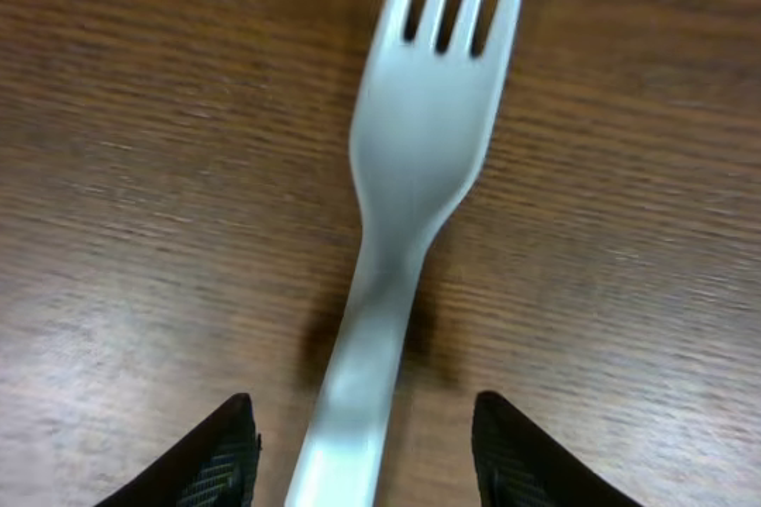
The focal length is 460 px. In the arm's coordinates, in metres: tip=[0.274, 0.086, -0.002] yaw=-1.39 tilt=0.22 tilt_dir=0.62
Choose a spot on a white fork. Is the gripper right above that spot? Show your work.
White fork: at (429, 93)
Where the gripper would land: (364, 416)
Offset right in the picture ≈ 0.012 m
Offset up in the picture ≈ 0.064 m
Picture right, in the arm's axes = (cos(yaw), sin(yaw)) = (cos(-1.39), sin(-1.39)) = (0.180, -0.984)
Picture up, in the arm's axes = (-sin(yaw), cos(yaw)) = (0.984, 0.180)
Move = offset right · picture right + offset up · picture up = 0.012 · (0.180, -0.984) + 0.064 · (0.984, 0.180) = (0.065, 0.000) m
New position = tip + move = (0.274, 0.086) + (0.065, 0.000) = (0.339, 0.086) m
Length of the move = √(0.065² + 0.000²) = 0.065 m
Lined up (within 0.02 m)? 0.065 ≥ 0.02, so no
